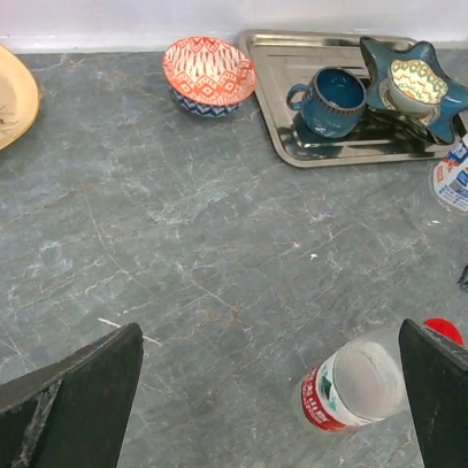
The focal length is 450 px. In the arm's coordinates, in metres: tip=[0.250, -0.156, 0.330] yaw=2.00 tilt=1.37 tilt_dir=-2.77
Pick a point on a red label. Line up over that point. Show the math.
Red label: pixel (319, 416)
Spot straight below the gripper: (183, 449)
Error right in the image ≈ 0.111 m
Error up in the image ≈ 0.023 m
Image right, in the arm's axes = (cos(yaw), sin(yaw)) = (cos(2.00), sin(2.00)) = (-0.416, 0.909)
Image up, in the arm's axes = (-sin(yaw), cos(yaw)) = (-0.909, -0.416)
Move = error right × image right + error up × image up = 0.111 × (-0.416, 0.909) + 0.023 × (-0.909, -0.416) = (-0.067, 0.091) m
Goal = tip + move = (0.250, -0.156) + (-0.067, 0.091) = (0.183, -0.065) m
Distance to move = √((-0.067)² + 0.091²) = 0.113 m
Lined up already (within 0.02 m)? 0.113 ≥ 0.02, so no
